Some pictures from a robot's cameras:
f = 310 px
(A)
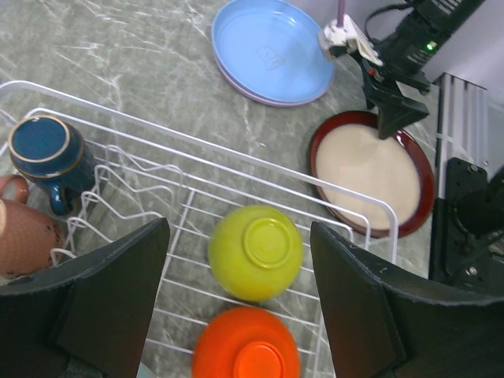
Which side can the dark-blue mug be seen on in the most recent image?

left

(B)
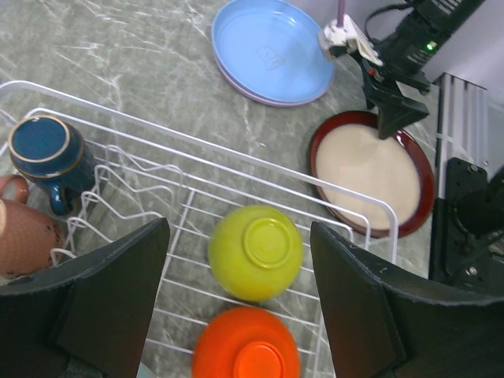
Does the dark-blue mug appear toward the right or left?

left

